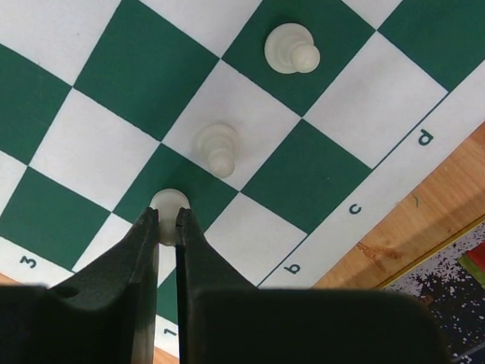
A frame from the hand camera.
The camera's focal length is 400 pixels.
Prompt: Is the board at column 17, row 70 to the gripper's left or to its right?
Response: left

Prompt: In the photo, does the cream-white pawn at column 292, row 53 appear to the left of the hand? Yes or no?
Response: No

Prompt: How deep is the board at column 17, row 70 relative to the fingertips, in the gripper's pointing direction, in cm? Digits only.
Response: 3.1

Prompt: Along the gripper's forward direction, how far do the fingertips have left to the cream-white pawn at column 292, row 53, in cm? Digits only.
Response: 2.2

